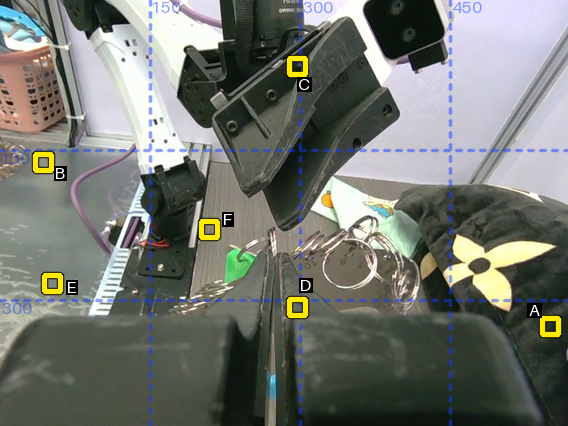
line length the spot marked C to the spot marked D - 0.162 meters.
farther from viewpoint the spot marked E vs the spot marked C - The spot marked E.
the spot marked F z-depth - 0.645 meters.
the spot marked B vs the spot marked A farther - The spot marked B.
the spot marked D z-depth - 0.086 meters.
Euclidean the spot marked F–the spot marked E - 0.257 meters.
